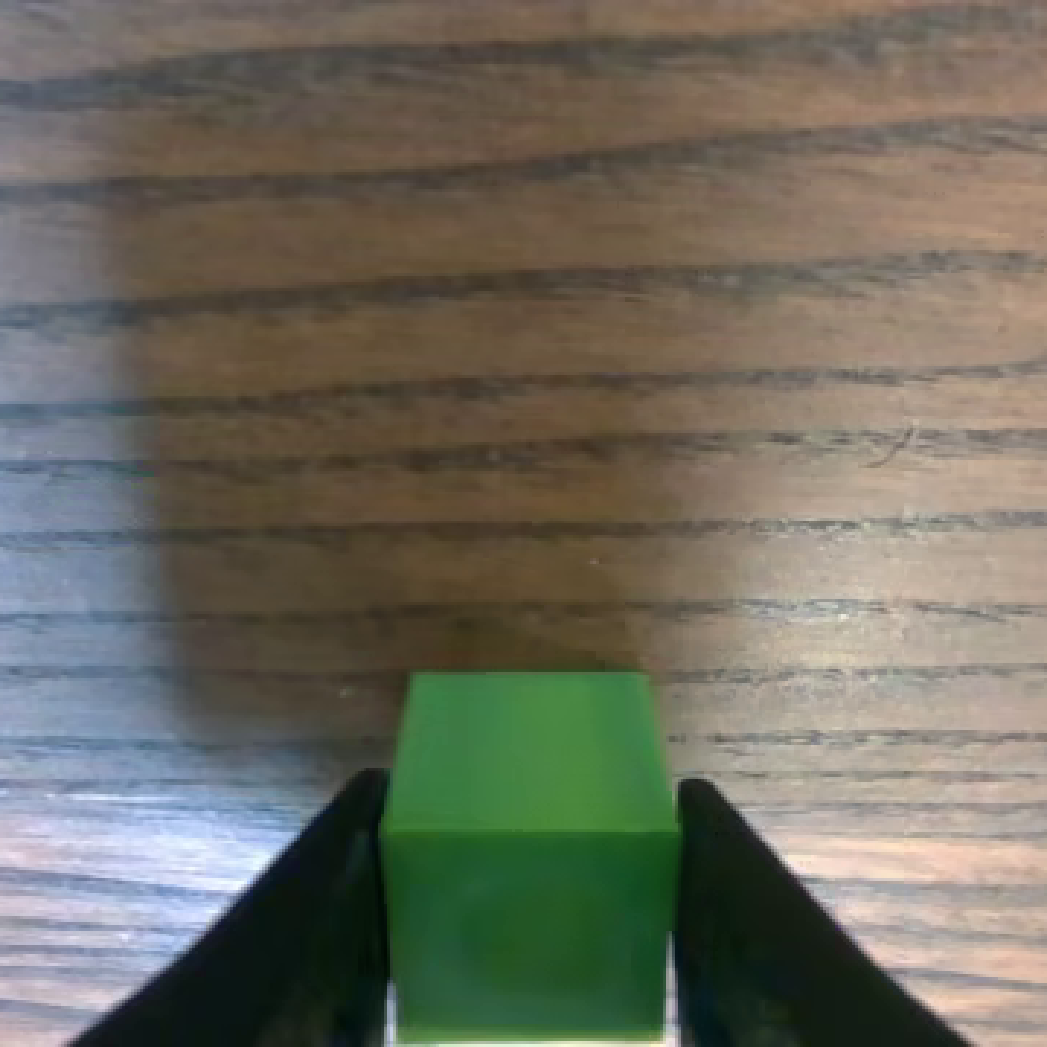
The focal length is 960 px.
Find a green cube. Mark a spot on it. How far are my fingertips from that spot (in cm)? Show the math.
Where the fingertips would meet: at (530, 826), depth ≈ 9.9 cm
Green cube: at (527, 841), depth ≈ 8.2 cm
Forward = object depth - fingertip depth = 8.2 - 9.9 = -1.7 cm
Right of the fingertips ≈ 0.0 cm
Down from the fingertips ≈ -0.4 cm
Straight-line distance = sqrt(forward^2 + right^2 + down^2) = sqrt((-1.7)^2 + 0.0^2 + (-0.4)^2) = 1.7 cm
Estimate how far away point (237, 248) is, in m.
0.093
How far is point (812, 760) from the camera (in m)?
0.115
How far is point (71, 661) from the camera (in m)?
0.107
